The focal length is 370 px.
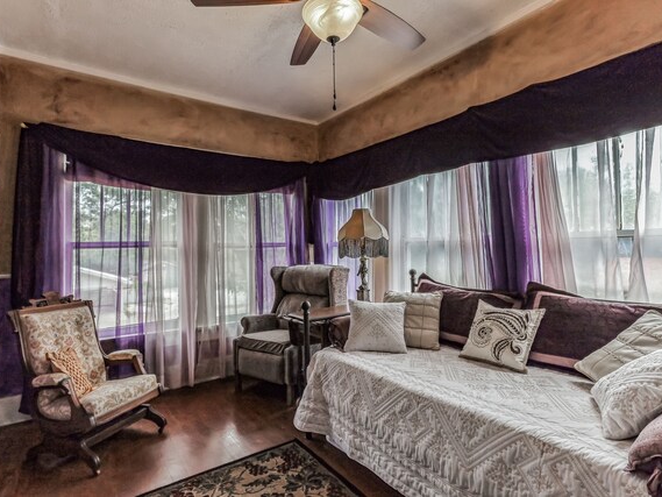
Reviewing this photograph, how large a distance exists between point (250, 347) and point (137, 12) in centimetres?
256

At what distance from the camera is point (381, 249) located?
10.6 feet

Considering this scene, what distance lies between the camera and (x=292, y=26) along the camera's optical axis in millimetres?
2501

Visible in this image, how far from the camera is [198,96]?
11.9 feet

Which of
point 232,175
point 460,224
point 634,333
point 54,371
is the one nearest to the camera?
point 634,333

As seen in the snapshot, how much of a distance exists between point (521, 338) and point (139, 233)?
3112mm

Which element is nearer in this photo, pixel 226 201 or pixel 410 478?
pixel 410 478

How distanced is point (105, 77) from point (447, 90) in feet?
9.42

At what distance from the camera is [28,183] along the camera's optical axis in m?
2.85

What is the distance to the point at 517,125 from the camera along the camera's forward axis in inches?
95.2

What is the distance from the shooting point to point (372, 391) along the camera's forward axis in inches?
78.7

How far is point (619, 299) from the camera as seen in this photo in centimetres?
212

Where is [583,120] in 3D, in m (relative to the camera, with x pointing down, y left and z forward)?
(-0.74, -1.47, 2.12)

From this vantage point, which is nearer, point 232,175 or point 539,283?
point 539,283

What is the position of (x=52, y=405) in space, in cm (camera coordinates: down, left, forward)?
(92, 163, 220)

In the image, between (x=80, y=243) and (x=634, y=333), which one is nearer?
(x=634, y=333)

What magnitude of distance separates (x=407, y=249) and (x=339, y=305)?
0.82 meters

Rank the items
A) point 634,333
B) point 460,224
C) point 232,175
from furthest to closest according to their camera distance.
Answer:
point 232,175 → point 460,224 → point 634,333

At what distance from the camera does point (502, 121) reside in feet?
8.17

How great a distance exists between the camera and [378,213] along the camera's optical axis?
3.76 metres

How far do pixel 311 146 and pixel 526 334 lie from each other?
10.5 ft

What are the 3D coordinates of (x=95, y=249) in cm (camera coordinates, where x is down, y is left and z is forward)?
(1, 197, 314)

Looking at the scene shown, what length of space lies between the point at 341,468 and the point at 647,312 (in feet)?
5.92
